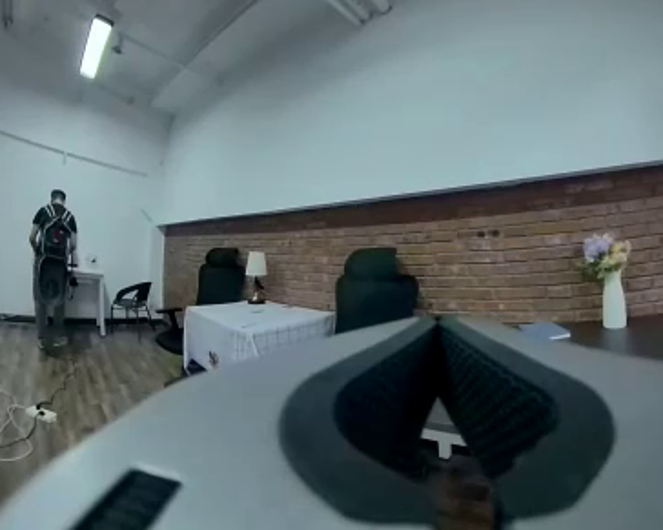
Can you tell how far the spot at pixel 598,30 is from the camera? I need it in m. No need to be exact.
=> 0.5 meters
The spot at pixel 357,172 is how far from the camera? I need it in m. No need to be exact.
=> 1.5 meters
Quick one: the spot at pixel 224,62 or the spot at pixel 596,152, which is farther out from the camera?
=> The spot at pixel 224,62
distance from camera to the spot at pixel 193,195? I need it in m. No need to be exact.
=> 3.1 meters
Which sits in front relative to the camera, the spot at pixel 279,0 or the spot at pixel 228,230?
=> The spot at pixel 279,0
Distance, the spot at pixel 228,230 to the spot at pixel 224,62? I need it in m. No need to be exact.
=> 1.8 meters
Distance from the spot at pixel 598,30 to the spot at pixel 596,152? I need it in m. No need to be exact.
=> 0.7 meters
